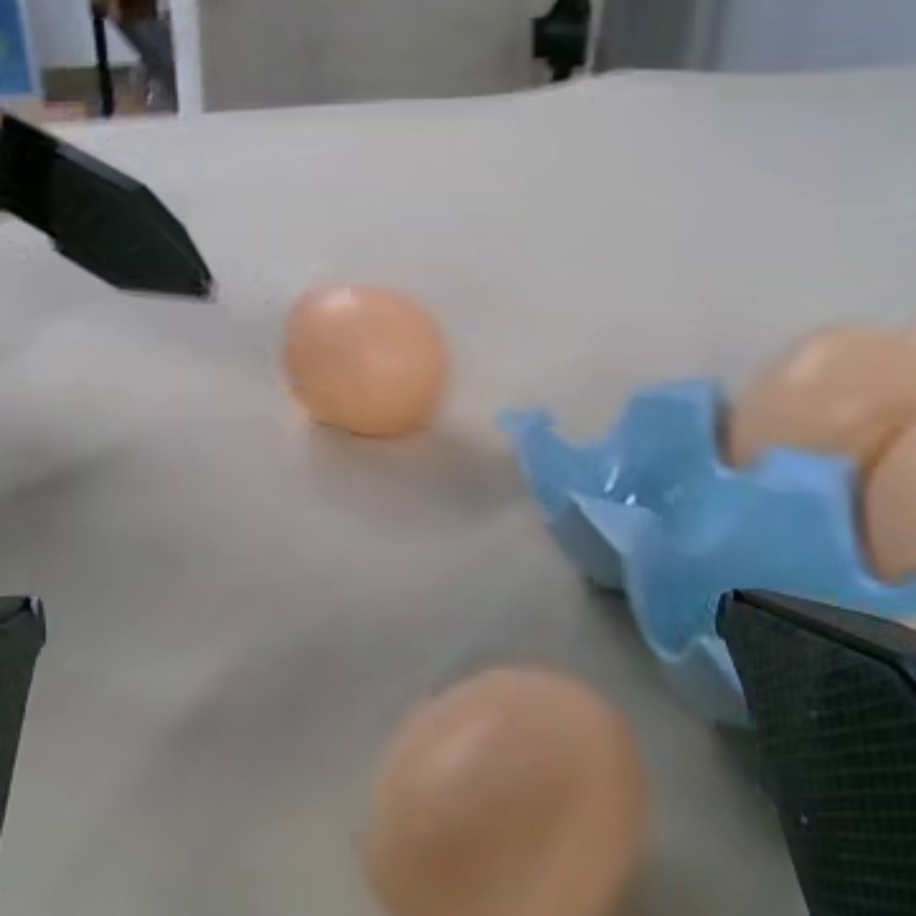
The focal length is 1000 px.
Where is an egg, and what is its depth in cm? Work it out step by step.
Pixel: (511, 795)
Opposite edges: (374, 796), (643, 843)
Size in pixels = sqrt((643 - 374)**2 + (843 - 796)**2) = 273 px
Real size ~ 4.1 cm
Distance = focal length * real size / size in pixels = 1000 * 4.1 / 273 = 15.0 cm
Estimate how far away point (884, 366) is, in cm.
22.1
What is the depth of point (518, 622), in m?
0.224
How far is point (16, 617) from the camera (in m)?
0.095
